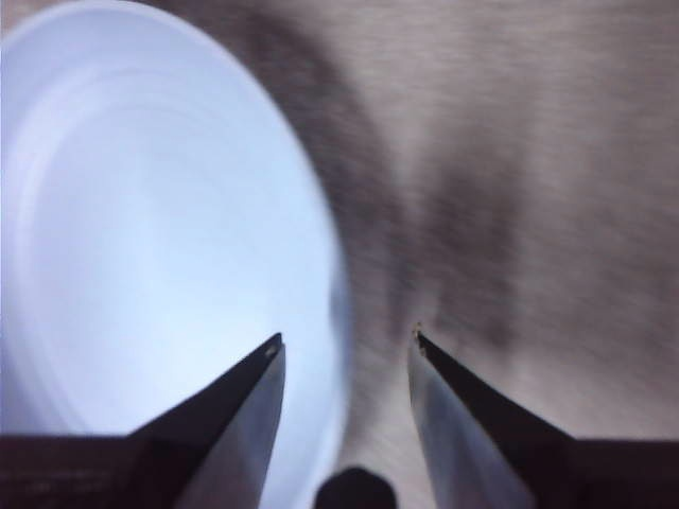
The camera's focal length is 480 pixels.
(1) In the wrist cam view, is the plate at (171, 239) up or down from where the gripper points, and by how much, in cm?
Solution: Up 1.1cm.
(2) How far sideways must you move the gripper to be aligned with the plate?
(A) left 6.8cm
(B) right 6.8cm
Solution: A
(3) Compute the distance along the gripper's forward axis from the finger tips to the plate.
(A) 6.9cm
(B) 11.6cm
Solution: A
